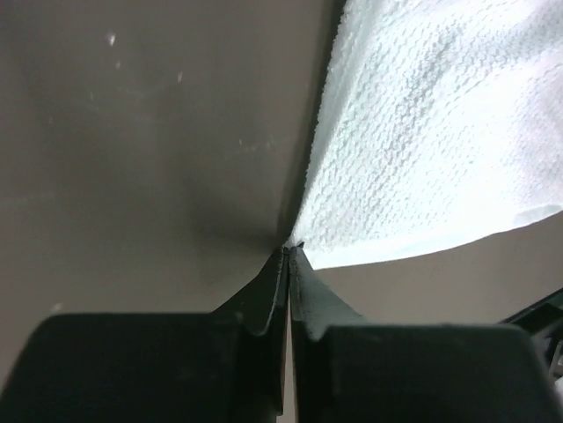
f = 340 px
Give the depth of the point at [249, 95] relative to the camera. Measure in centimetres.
The camera is 13 cm from the point at [249, 95].
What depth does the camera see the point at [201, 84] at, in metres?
It's 0.12 m away.
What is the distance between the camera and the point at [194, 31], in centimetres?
11 cm from the camera.
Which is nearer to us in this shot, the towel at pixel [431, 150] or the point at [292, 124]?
The point at [292, 124] sits closer.
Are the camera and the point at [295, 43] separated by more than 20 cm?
no
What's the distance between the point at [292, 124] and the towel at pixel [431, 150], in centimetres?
approx 8 cm
